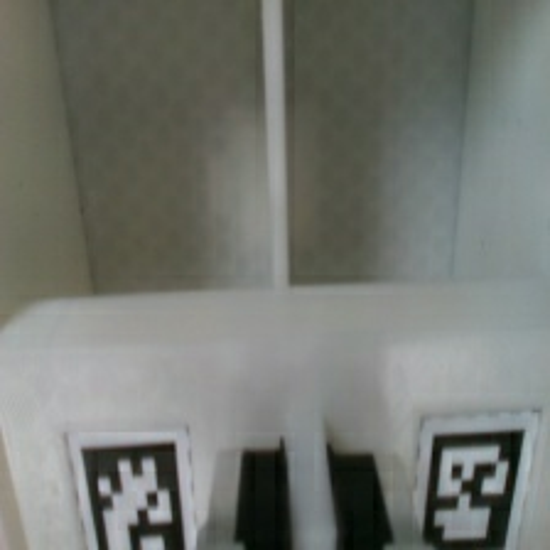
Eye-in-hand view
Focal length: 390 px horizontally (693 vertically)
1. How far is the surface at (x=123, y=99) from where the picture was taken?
Estimated at 0.121 m.
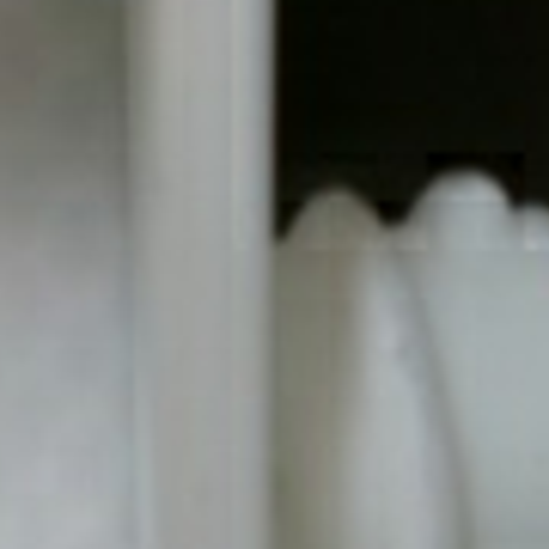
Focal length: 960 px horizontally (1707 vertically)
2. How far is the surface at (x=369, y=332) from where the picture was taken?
Estimated at 0.064 m.
